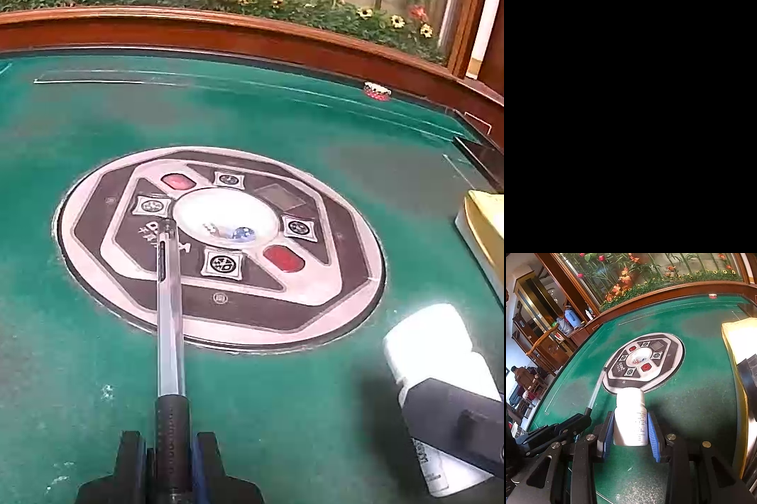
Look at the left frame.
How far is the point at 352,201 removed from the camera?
311 millimetres

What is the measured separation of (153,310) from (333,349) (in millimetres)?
84

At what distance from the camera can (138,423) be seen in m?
0.145

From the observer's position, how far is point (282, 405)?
0.165 metres

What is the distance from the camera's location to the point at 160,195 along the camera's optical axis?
10.41 inches

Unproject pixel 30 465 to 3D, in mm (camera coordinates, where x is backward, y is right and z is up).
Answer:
(-121, -74, -72)

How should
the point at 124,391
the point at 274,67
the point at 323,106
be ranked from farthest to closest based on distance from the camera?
the point at 274,67 → the point at 323,106 → the point at 124,391

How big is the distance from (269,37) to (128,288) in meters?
1.138

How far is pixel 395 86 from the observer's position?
1259mm

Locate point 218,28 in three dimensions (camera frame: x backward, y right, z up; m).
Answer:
(-1.101, -0.061, 0.626)

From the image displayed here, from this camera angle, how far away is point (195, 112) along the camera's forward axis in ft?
1.284

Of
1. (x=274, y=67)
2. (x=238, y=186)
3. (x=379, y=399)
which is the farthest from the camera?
(x=274, y=67)

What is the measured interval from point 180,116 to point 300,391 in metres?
0.285

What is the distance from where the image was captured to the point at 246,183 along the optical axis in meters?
0.296

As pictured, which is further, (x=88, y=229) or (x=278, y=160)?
(x=278, y=160)

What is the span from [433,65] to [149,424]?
1.454 metres

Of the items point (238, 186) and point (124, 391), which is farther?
point (238, 186)

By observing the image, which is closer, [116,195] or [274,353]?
[274,353]

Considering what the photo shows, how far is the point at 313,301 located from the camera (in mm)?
216

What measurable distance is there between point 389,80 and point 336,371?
1281mm

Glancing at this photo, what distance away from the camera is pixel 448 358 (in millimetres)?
128

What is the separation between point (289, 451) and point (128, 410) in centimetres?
6.2

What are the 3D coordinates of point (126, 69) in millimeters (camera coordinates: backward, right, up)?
(-487, -140, 228)
